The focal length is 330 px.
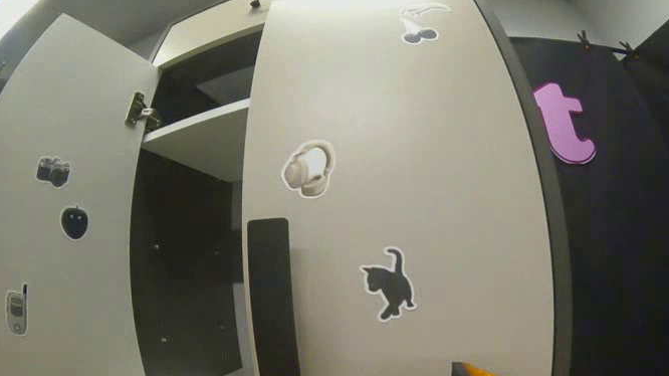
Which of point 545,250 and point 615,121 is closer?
point 545,250

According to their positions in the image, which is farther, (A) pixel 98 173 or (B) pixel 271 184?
(A) pixel 98 173

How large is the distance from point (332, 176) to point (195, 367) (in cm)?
47.2

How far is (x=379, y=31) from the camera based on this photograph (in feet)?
0.99

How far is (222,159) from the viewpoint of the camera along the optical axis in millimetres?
552

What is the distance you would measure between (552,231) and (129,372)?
0.51 metres

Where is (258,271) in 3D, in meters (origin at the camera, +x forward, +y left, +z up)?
(0.204, 0.052, -0.062)

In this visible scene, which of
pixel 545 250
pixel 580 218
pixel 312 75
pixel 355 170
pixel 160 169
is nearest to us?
pixel 545 250

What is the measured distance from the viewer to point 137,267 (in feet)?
1.27

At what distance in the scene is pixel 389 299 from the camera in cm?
21.2

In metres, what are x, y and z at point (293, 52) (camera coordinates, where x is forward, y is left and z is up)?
(0.322, 0.047, 0.168)

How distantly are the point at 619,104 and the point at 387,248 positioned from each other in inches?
37.91

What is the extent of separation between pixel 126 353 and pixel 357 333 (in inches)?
13.26

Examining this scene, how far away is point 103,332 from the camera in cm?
28.7

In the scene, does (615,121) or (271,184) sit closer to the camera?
(271,184)

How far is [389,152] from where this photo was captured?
0.820 ft

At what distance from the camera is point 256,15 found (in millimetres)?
422

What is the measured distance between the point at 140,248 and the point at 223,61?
360 millimetres

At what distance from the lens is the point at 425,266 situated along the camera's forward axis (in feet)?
0.70

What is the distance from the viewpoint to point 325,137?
269 millimetres

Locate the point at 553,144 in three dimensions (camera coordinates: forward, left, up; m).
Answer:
(0.658, -0.532, 0.147)

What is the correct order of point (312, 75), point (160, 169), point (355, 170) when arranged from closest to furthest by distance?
1. point (355, 170)
2. point (312, 75)
3. point (160, 169)

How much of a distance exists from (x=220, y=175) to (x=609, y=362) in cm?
102.8
